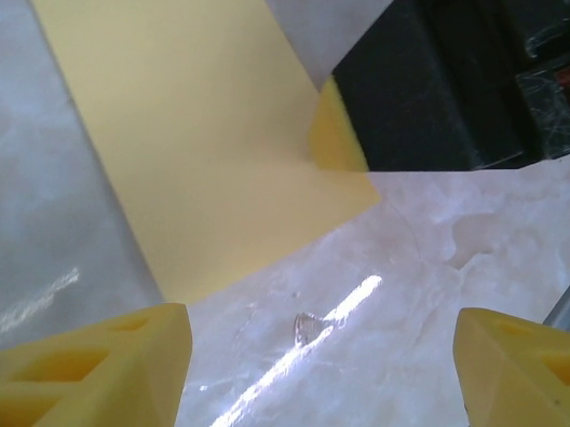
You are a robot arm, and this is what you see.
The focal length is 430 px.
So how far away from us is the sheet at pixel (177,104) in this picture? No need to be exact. ~19 cm
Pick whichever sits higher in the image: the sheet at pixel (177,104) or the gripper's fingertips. The sheet at pixel (177,104)
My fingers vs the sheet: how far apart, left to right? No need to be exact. 6 cm left
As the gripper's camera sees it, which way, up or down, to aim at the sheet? Up
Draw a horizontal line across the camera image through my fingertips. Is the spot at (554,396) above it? No
